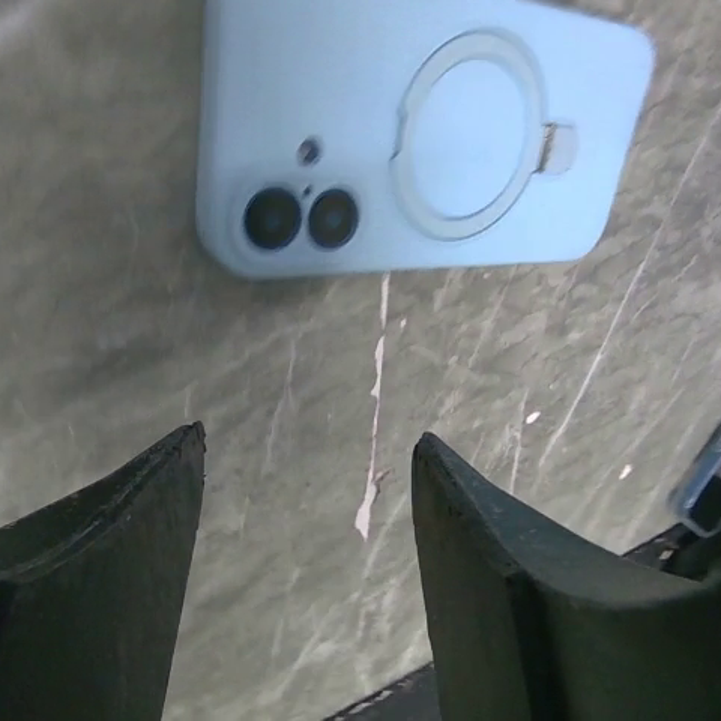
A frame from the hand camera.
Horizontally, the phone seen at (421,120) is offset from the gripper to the right.
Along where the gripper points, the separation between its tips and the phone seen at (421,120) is 7.7 cm.
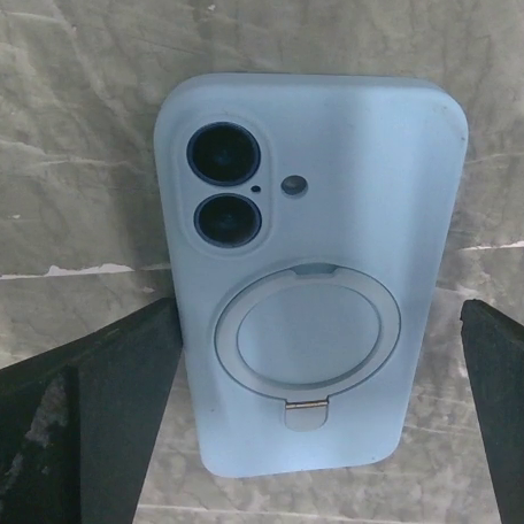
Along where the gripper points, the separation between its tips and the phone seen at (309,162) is 0.9 cm.
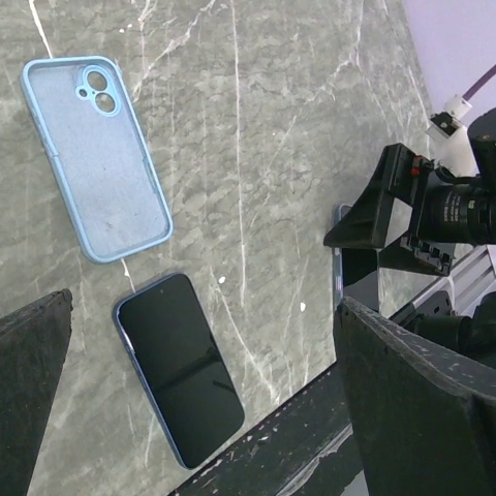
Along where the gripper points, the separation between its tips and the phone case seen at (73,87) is 22.5 cm.
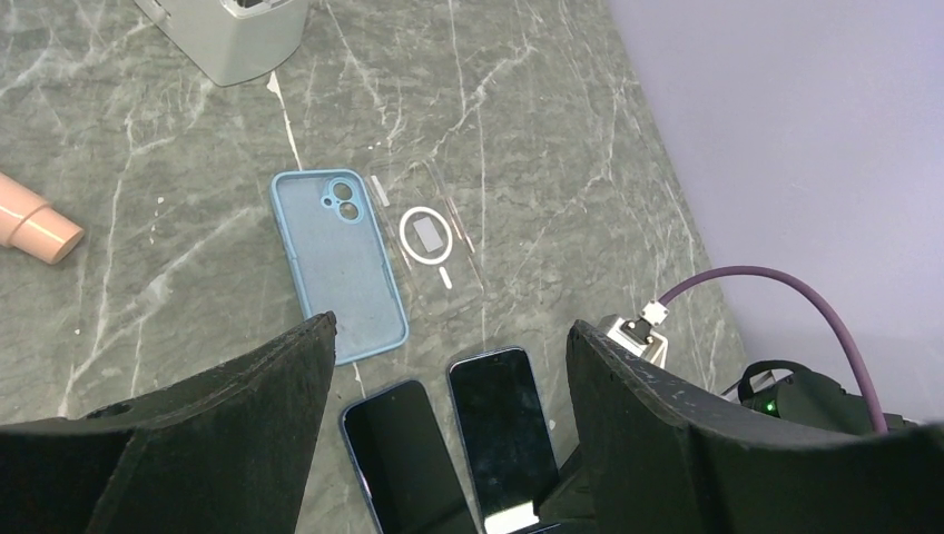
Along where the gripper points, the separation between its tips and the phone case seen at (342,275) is 15.1 cm.
